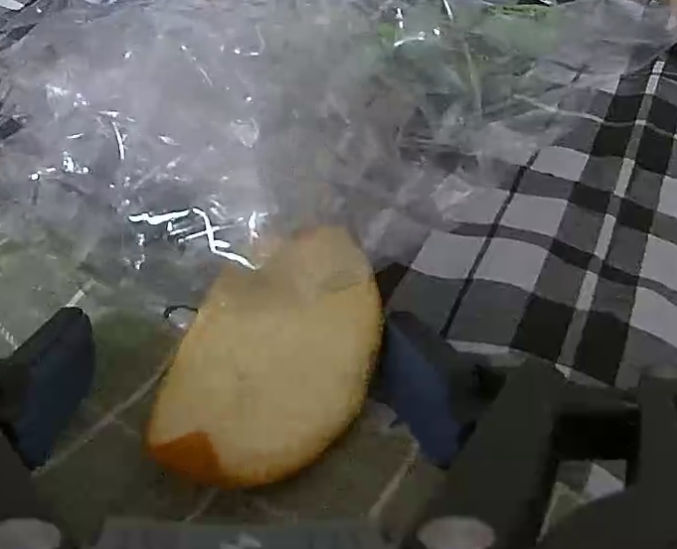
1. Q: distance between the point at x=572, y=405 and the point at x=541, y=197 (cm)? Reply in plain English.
The point at x=572, y=405 and the point at x=541, y=197 are 12.9 cm apart.
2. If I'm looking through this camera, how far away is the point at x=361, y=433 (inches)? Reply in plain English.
From the lens, the point at x=361, y=433 is about 5.2 in away.
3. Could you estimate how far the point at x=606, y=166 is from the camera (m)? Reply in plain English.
The point at x=606, y=166 appears at a camera distance of 0.217 m.
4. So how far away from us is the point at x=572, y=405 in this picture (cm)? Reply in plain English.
The distance between the lens and the point at x=572, y=405 is 8.7 cm.
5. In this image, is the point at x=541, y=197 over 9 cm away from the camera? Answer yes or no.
Yes
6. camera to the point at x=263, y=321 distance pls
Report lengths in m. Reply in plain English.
The point at x=263, y=321 is at a depth of 0.136 m.
